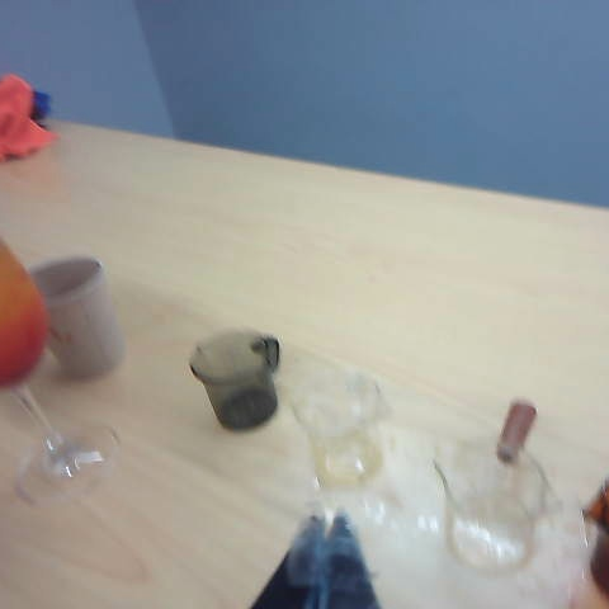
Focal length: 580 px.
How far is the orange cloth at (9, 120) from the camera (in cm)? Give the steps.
Real size ≈ 14.7 cm
Opposite edges: (4, 76), (14, 157)
Apparent size = √((14 - 4)² + (157 - 76)²) = 82 px
Distance from the camera = focal length · real size / apparent size = 580 · 14.7 / 82 = 104.0 cm
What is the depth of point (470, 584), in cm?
35.1
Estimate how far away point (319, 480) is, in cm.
41.8
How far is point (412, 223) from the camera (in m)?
0.70
